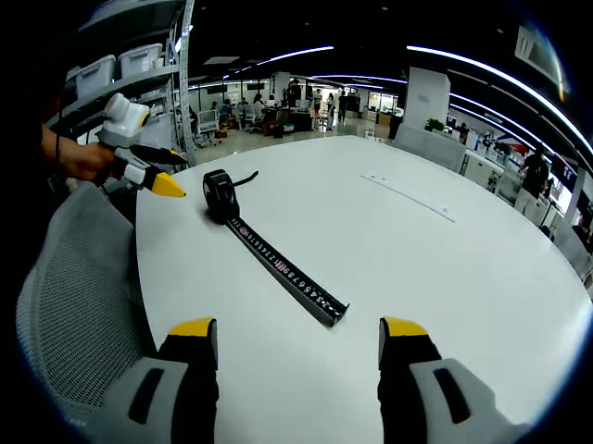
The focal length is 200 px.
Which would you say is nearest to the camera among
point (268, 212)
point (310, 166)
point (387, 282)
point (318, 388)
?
point (318, 388)

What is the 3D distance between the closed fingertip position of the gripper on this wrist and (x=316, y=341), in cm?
7.7

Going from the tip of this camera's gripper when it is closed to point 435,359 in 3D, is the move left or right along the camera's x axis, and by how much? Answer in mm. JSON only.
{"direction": "right", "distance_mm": 48}

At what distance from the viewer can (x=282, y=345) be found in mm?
174

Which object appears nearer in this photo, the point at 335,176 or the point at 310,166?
the point at 335,176

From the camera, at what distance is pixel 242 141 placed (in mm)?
3962

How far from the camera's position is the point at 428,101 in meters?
3.431

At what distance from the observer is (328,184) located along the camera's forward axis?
18.68 inches

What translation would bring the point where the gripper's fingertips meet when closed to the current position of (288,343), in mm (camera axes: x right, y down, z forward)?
(-15, 55, 50)

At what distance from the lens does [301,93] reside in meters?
5.041

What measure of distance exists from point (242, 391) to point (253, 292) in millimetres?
121

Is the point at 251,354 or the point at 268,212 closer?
the point at 251,354

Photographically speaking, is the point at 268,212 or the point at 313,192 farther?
the point at 313,192

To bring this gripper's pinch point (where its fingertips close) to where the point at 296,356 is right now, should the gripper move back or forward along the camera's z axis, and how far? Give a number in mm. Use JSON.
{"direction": "forward", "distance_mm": 39}

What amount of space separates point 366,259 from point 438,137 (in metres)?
1.007

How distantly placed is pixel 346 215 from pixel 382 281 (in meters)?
0.157

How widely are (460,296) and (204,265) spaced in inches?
15.17

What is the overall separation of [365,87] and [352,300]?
277.60 inches

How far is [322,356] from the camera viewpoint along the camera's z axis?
0.540 ft

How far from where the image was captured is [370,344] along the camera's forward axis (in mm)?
172

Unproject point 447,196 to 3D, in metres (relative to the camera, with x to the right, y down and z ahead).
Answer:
(0.457, -0.100, 0.478)

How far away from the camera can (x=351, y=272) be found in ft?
0.836

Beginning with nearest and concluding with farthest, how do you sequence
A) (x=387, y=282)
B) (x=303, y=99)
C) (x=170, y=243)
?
(x=387, y=282) → (x=170, y=243) → (x=303, y=99)

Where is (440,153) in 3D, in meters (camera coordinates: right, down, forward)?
(0.758, -0.408, 0.798)

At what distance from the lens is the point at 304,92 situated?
5.093m

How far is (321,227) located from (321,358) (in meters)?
0.216

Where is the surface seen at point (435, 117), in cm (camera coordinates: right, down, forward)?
(343.1, -281.5, 349.6)
